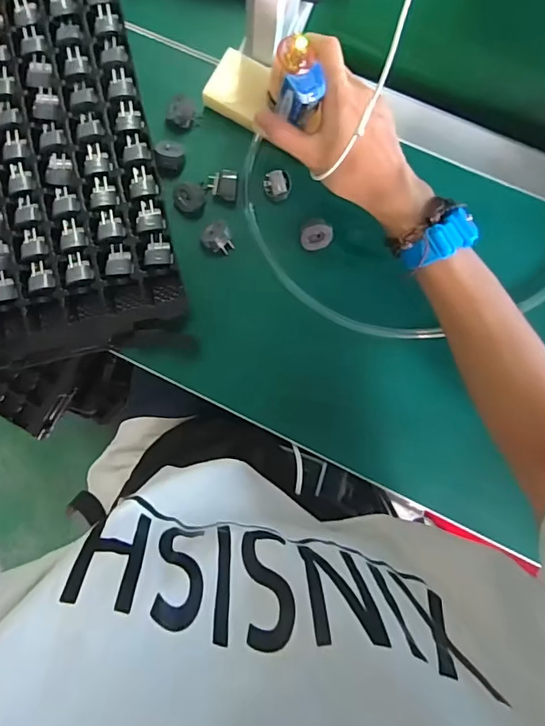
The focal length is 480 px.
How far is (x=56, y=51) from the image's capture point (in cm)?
39.2

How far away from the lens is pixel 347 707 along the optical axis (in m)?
0.238

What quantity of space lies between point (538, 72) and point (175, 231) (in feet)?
1.339

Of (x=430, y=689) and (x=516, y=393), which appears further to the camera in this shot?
(x=516, y=393)

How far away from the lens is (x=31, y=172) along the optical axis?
0.405 m

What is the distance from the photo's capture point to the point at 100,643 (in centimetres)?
23.5

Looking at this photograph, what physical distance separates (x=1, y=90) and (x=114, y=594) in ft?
1.441

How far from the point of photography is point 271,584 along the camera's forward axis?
0.291m

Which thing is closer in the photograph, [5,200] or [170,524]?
[170,524]

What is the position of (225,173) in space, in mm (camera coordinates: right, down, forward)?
(-44, -175, 414)

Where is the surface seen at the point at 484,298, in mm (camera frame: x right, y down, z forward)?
(151, -53, 378)

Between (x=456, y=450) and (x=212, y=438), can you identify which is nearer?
(x=456, y=450)

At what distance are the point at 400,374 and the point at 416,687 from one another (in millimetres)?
246

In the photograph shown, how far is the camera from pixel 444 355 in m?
0.431

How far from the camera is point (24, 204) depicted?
40.9 cm

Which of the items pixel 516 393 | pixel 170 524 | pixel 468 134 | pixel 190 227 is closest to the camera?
pixel 170 524

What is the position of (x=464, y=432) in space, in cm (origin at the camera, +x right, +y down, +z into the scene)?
(15.1, 4.9, 43.5)

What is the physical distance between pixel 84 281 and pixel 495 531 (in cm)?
39.4

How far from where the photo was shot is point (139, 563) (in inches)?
10.78

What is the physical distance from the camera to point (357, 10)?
494mm

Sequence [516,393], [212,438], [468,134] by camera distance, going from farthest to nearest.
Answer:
[212,438] → [468,134] → [516,393]

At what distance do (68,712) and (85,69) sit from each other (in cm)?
47.2

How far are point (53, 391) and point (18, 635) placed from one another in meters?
0.541
